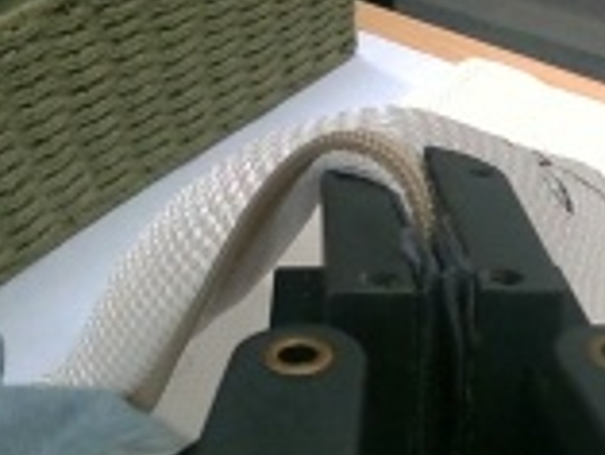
Comparing how far the spot at pixel (479, 21) and the spot at pixel (337, 198) are from the camera, the farther is the spot at pixel (479, 21).
The depth of the spot at pixel (556, 414) is 0.069m.
In camera coordinates, the spot at pixel (383, 302) has a depth of 0.079m.
As the crow flies, the spot at pixel (337, 198) to the spot at pixel (556, 414) is 0.040m.
